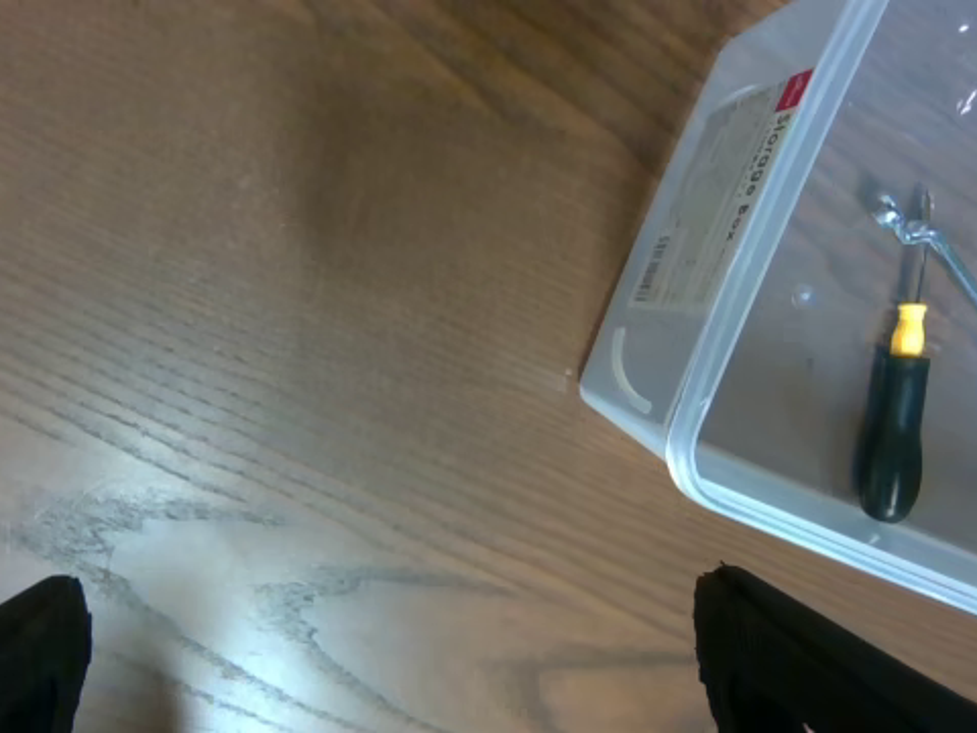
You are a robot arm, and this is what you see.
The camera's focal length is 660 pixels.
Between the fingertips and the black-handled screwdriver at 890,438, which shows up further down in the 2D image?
In the 2D image, the fingertips appear further down.
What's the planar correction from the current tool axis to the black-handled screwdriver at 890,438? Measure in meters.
Move the gripper 0.218 meters right and 0.089 meters down.
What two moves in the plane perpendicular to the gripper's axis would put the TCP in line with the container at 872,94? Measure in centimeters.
In gripper coordinates, pointing the fingers straight at the container at 872,94 calls for a shift of 20.0 centimeters right and 5.4 centimeters up.
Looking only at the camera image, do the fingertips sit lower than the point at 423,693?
No.
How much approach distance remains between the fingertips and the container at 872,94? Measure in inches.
Around 9.4 inches forward.
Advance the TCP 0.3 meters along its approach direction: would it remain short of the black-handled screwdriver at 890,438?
no
